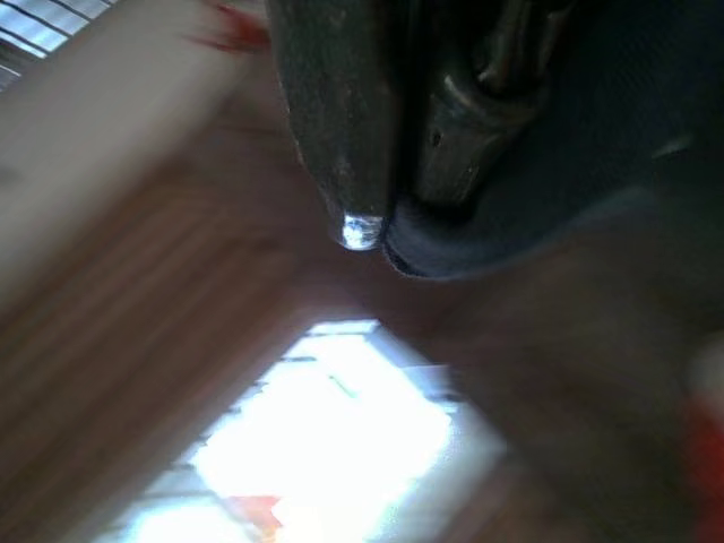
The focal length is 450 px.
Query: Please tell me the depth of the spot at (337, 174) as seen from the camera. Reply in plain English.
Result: The distance between the lens and the spot at (337, 174) is 2.6 inches.
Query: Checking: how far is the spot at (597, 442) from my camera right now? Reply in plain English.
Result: From where the picture was taken, the spot at (597, 442) is about 35.8 inches away.
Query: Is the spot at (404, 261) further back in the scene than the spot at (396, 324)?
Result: No.
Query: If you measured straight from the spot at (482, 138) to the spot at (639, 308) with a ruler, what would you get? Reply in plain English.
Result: Measured in 3D, the distance from the spot at (482, 138) to the spot at (639, 308) is 39.4 inches.
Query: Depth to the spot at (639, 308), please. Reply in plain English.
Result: In this image, the depth of the spot at (639, 308) is roughly 35.4 inches.
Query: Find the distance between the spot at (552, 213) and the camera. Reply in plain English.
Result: The spot at (552, 213) lies at roughly 2.8 inches from the camera.
